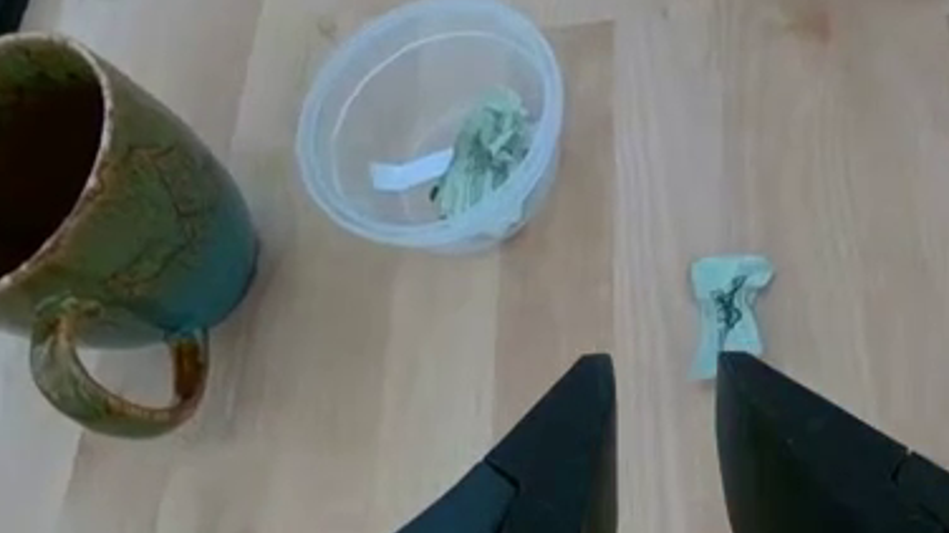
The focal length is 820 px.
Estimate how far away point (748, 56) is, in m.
0.351
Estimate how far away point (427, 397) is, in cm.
32.2
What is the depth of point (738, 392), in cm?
9.3
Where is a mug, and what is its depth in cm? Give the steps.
Pixel: (89, 256)
Endpoints: (0, 327), (154, 99)
Size in the image = √((154 − 0)² + (327 − 99)²) = 275 px
Physical size ≈ 9.0 cm
Distance = focal length × physical size / size in the image = 820 × 9.0 / 275 = 26.8 cm
